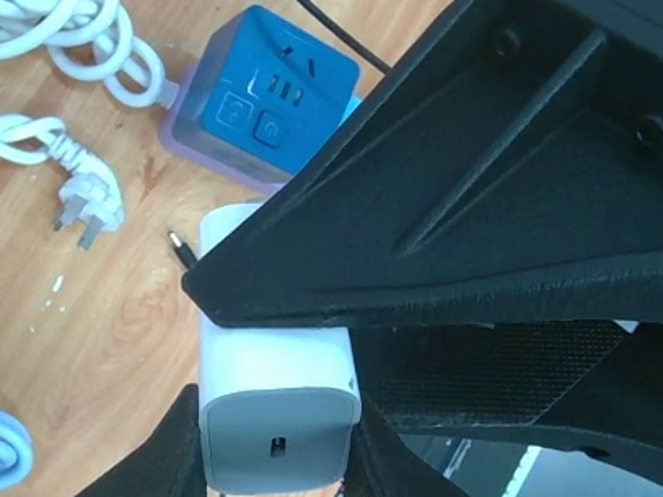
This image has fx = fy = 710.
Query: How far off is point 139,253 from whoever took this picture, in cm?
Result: about 37.3 centimeters
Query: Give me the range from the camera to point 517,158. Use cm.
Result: about 12.4 centimeters
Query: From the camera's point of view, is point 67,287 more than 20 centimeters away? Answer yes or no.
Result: yes
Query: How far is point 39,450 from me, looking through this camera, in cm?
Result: about 35.1 centimeters
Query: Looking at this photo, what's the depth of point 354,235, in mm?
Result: about 120 millimeters
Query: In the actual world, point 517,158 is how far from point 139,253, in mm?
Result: about 284 millimeters
